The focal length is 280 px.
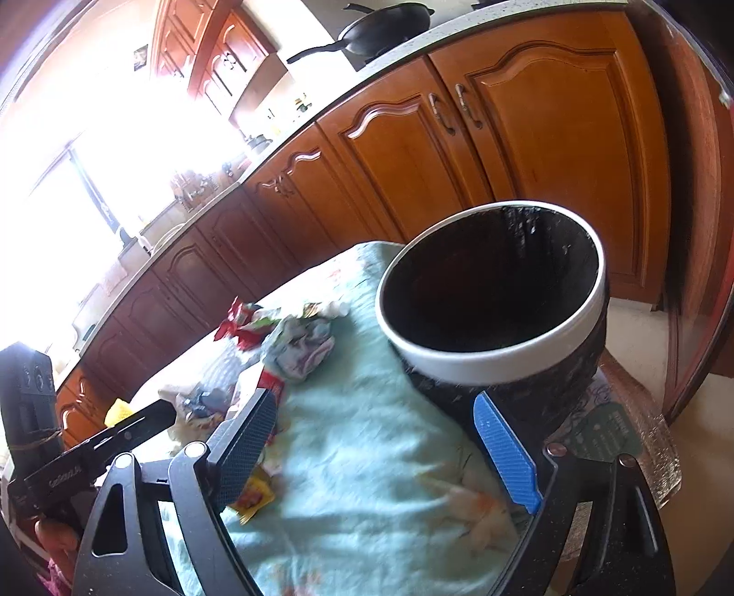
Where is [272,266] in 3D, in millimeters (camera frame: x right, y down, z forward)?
(-605, -292, 1620)

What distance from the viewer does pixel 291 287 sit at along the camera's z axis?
0.46m

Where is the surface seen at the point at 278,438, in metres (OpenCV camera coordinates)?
(-0.084, 0.111, 0.228)

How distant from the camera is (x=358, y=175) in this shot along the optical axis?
2.800 ft

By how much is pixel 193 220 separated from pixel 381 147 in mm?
1166

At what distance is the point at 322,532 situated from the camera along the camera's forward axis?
0.448ft

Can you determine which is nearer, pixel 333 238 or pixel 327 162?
pixel 327 162

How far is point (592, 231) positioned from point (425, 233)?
178mm

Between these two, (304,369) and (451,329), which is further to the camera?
(451,329)

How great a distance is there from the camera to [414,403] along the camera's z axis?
19.5cm

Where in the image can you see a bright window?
[92, 174]

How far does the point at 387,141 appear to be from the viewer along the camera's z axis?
0.68 meters

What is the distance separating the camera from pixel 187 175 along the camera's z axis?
142.5cm

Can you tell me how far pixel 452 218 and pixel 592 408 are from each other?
311 millimetres

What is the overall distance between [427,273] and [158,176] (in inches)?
87.04

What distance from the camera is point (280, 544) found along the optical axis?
144 mm

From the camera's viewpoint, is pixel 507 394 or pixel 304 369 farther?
pixel 304 369

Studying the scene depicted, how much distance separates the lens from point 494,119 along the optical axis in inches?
18.13
